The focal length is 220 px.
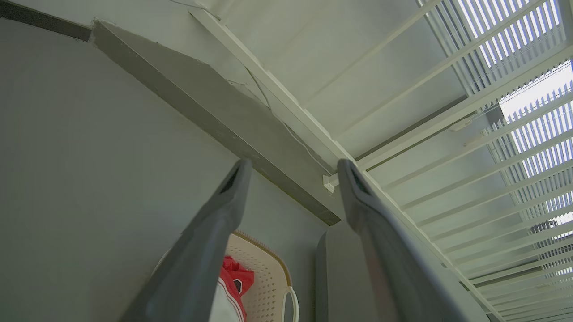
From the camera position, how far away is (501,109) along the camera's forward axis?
2.689 feet

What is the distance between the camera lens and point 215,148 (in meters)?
0.746

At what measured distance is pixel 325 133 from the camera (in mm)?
875

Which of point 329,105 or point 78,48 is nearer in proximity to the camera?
point 78,48

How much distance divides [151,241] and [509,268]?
1960 millimetres

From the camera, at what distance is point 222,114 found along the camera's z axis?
74.9 centimetres

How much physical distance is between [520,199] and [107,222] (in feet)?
5.394

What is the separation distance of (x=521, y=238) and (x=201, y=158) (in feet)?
5.600

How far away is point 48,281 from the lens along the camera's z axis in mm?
317

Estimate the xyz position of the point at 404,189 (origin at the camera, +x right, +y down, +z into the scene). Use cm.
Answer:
(61.3, 18.5, 112.3)

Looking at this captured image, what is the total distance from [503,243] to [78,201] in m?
1.871

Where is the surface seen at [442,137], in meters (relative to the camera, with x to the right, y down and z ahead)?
(0.739, -0.077, 1.017)

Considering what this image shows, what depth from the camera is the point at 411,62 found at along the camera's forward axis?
2.586ft

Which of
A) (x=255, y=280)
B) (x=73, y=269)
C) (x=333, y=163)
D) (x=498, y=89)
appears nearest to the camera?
(x=73, y=269)

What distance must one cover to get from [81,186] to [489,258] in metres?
1.939

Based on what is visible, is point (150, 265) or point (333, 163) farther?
point (333, 163)

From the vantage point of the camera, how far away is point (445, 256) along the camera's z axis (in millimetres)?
1311

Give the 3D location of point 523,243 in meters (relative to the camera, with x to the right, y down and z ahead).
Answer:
(1.342, 0.505, 1.152)

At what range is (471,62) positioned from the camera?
2.434ft

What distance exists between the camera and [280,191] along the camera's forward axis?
875mm

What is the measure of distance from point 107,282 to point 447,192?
1284mm

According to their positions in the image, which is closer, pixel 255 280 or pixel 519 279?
pixel 255 280

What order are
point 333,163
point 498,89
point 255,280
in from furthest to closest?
point 333,163 > point 498,89 > point 255,280
